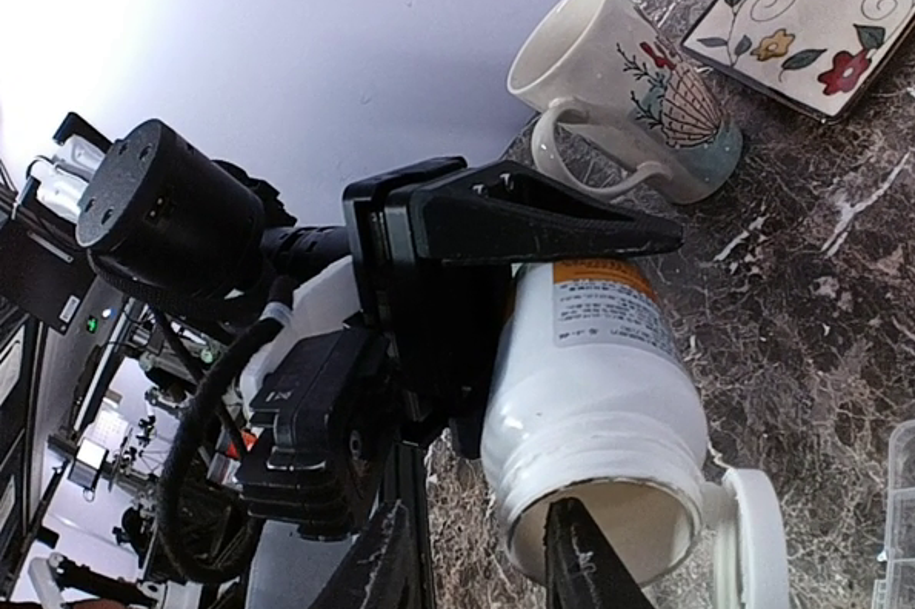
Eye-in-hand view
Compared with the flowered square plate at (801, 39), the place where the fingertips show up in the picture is lower.
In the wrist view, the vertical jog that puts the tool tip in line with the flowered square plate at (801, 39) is 94 millimetres up.
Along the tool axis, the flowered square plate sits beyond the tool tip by 261 millimetres.
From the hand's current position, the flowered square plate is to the right.
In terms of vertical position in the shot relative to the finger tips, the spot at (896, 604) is further down.
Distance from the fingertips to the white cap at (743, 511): 49 millimetres.
